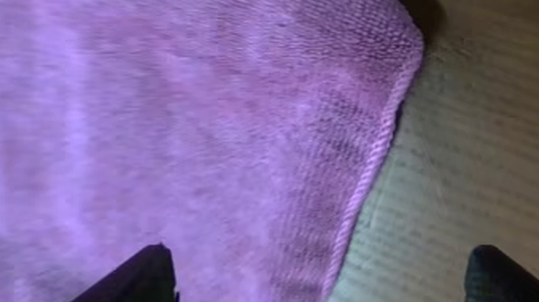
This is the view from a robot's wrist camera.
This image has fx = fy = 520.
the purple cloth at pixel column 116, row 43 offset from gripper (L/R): 6.8 cm left.
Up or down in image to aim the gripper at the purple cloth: Up.
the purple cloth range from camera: 17.6 cm.
